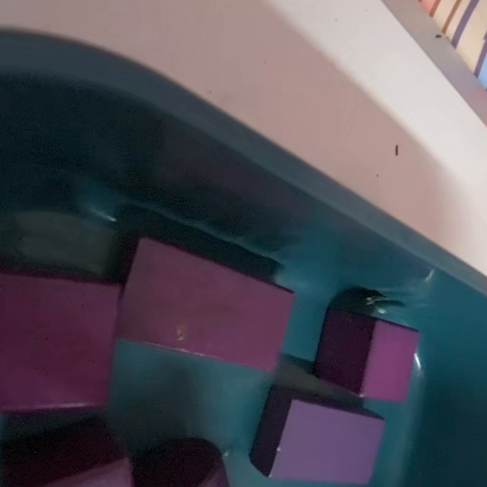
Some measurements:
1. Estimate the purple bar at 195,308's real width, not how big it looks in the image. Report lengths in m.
About 0.03 m, judging by the image.
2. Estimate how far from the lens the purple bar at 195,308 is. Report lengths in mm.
The purple bar at 195,308 sits about 126 mm away.
